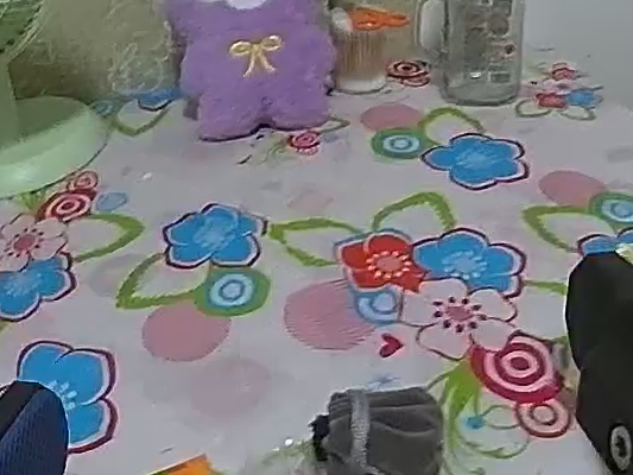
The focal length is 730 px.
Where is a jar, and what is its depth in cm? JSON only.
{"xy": [483, 29], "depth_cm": 63.7}
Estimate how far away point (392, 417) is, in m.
0.31
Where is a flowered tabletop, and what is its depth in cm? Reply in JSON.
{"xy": [240, 302], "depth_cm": 43.7}
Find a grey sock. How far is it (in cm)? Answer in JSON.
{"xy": [385, 435], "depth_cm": 29.9}
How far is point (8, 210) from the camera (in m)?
0.54
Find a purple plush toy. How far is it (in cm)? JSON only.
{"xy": [252, 35], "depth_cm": 60.8}
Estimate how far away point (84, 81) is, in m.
0.71
